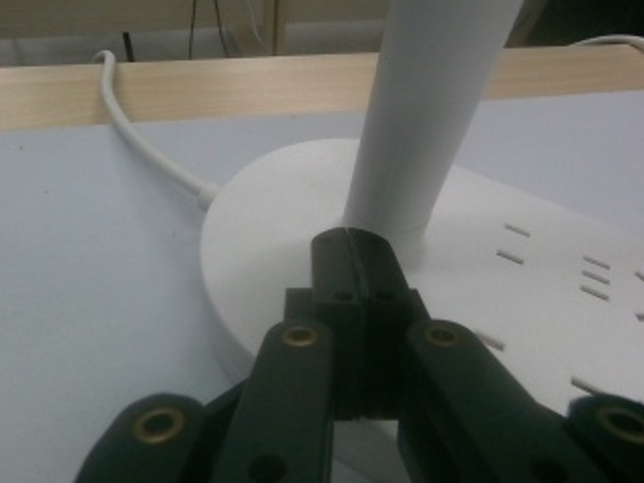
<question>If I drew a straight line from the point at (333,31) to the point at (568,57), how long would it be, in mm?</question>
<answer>1336 millimeters</answer>
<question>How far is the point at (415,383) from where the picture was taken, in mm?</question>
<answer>67 millimeters</answer>
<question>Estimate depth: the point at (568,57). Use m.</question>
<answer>0.356 meters</answer>
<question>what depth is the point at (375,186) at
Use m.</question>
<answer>0.104 meters</answer>
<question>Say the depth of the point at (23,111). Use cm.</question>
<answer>23.0 centimeters</answer>
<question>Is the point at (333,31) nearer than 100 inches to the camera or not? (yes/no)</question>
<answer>Yes</answer>
